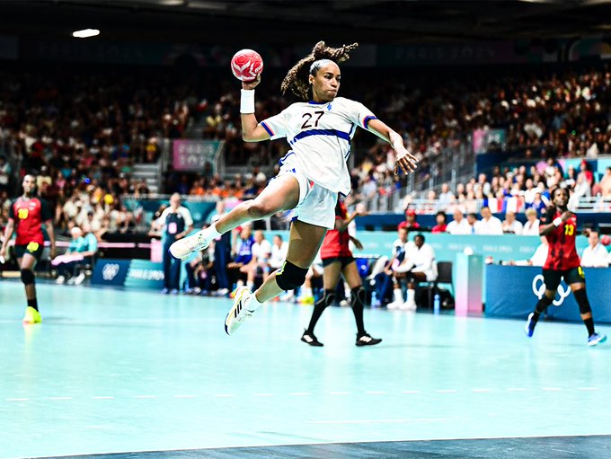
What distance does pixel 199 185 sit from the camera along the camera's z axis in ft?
117

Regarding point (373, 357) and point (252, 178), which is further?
point (252, 178)

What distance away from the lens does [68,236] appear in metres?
32.4

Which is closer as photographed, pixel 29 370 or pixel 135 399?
pixel 135 399

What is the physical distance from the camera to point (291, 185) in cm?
802

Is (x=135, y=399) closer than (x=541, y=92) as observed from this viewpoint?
Yes

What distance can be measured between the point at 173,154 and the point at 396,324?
2318 centimetres

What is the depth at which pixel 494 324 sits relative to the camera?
54.5ft

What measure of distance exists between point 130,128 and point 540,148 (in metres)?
17.0

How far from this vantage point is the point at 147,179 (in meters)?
37.8

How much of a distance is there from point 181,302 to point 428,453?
586 inches

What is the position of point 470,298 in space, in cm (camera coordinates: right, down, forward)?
(307, 129, 1920)

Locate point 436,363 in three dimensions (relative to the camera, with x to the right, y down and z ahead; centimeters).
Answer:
(143, 146, 1124)

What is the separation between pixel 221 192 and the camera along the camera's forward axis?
3384 cm

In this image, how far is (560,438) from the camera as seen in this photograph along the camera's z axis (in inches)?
269

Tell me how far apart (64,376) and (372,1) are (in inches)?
1015

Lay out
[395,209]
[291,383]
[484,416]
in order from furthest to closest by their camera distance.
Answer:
[395,209]
[291,383]
[484,416]

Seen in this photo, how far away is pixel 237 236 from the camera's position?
23344 millimetres

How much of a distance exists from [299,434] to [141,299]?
14877mm

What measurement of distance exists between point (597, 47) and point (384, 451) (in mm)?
33975

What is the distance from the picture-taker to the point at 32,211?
48.0 feet

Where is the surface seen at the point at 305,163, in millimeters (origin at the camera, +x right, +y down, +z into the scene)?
(4, -534, 8289)

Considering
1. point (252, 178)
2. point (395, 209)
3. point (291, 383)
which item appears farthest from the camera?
point (252, 178)
